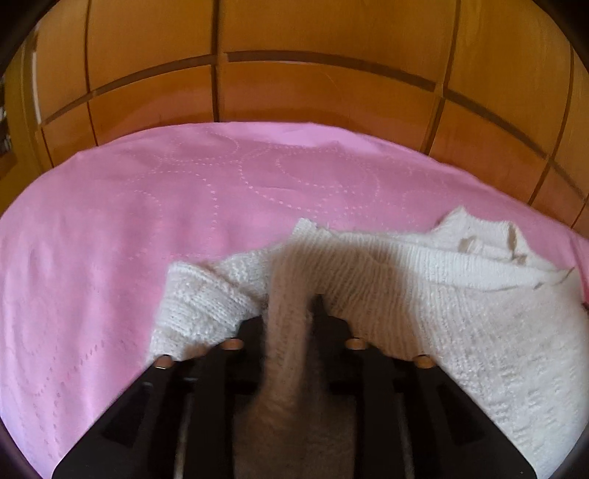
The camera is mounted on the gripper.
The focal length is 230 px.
* **front-most of the spot at pixel [411, 367], the small white knitted garment at [460, 295]:** the spot at pixel [411, 367]
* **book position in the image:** can't see any book
* **est. distance the pink quilted cover at [166, 206] to the spot at pixel [109, 188]:** 0.105 metres
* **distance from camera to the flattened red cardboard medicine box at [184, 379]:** no flattened red cardboard medicine box in this image
* **nearer the camera, the spot at pixel [197, 152] or the spot at pixel [239, 126]:** the spot at pixel [197, 152]
